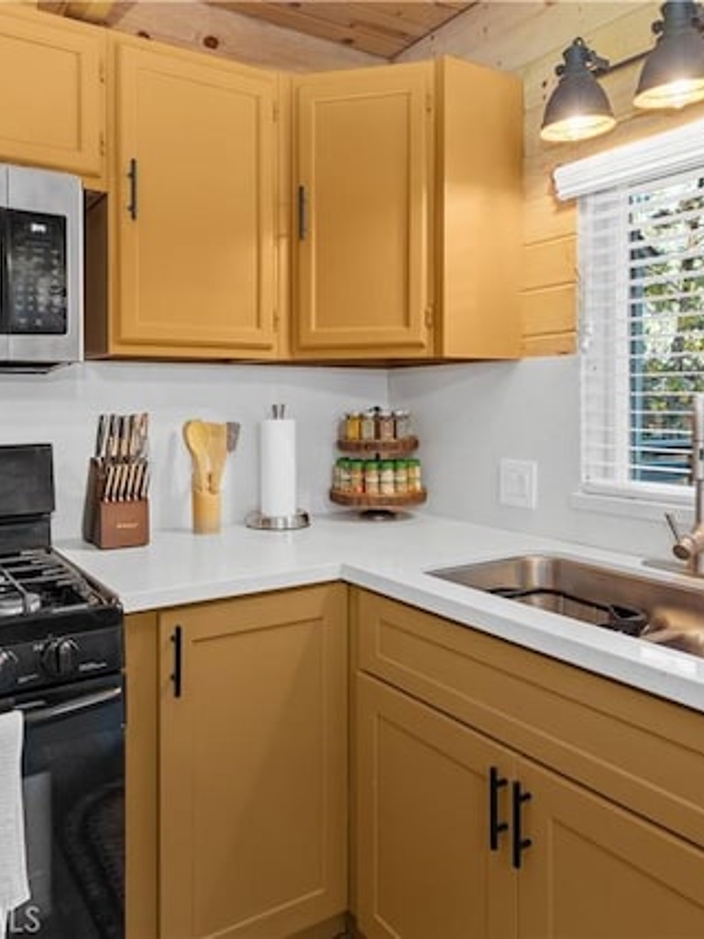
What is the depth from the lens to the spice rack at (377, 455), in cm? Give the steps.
Opposite edges: (376, 406), (376, 517)
True span across the view ≈ 32.4 cm
Apparent span = 517 - 406 = 111 px
Focal length ≈ 780 px
Depth = focal length * true span / apparent span = 780 * 32.4 / 111 = 227.7 cm
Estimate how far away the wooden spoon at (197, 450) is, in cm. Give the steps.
Opposite edges: (193, 419), (202, 491)
True span across the view ≈ 19.7 cm
Apparent span = sqrt((202 - 193)^2 + (491 - 419)^2) = 73 px
Depth = focal length * true span / apparent span = 780 * 19.7 / 73 = 210.5 cm
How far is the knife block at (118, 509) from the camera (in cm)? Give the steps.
Opposite edges: (116, 463), (116, 549)
True span across the view ≈ 21.4 cm
Apparent span = 549 - 463 = 86 px
Depth = focal length * true span / apparent span = 780 * 21.4 / 86 = 194.1 cm
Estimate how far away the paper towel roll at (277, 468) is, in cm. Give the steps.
Opposite edges: (277, 417), (277, 520)
True span across the view ≈ 28.0 cm
Apparent span = 520 - 417 = 103 px
Depth = focal length * true span / apparent span = 780 * 28.0 / 103 = 212.0 cm
